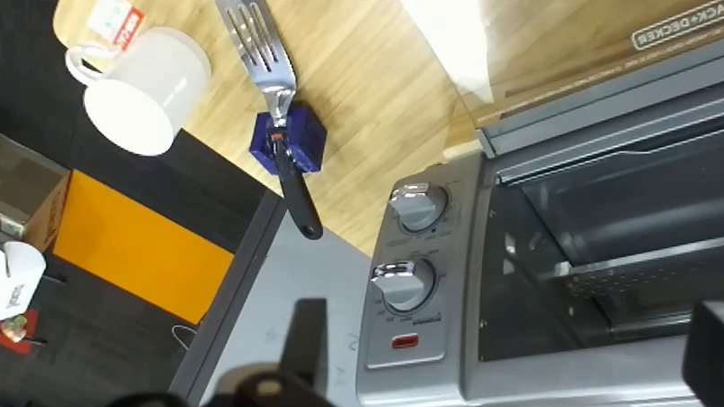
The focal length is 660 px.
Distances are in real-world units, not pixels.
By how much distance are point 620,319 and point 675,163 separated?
17.1cm

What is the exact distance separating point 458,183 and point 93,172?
1.688 m

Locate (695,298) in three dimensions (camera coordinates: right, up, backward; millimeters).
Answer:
(265, -75, -512)

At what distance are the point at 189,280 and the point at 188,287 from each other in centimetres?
4.0

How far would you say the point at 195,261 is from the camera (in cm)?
208.3

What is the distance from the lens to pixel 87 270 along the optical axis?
2280mm

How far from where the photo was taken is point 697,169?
1.384 feet

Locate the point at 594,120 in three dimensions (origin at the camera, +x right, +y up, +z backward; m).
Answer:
(0.144, 0.051, -0.410)

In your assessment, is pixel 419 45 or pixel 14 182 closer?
pixel 419 45

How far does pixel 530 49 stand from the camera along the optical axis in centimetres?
47.1

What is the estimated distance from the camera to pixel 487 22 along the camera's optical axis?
0.469 metres

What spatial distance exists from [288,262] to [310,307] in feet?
3.597

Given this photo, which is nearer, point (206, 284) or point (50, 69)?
point (50, 69)

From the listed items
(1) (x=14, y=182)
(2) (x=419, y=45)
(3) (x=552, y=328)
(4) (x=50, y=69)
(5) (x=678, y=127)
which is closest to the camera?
(5) (x=678, y=127)

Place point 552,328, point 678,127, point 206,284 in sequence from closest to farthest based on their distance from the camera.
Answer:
point 678,127, point 552,328, point 206,284

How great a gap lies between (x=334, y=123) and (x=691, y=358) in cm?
45.8

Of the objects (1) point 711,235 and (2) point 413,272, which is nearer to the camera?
(2) point 413,272

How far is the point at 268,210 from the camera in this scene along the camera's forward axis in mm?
1299

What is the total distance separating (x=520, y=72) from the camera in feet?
1.595

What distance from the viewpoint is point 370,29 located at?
1.661 ft

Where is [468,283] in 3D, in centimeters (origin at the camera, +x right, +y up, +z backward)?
(6.4, -4.8, -39.0)

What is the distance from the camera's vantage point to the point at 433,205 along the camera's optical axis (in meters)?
0.435

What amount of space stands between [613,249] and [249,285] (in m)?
0.805
